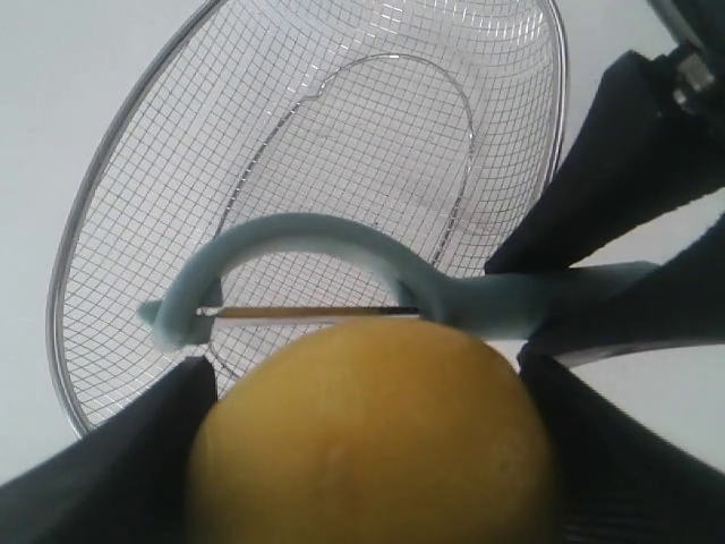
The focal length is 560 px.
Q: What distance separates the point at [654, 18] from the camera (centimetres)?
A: 31.7 cm
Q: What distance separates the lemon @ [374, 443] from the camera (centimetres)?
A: 7.9 cm
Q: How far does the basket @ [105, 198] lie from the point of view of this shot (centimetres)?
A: 28.7 cm
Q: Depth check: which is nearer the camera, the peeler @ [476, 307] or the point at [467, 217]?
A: The peeler @ [476, 307]
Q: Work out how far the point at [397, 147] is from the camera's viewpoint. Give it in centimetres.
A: 32.4 cm
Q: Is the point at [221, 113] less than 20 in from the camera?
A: Yes
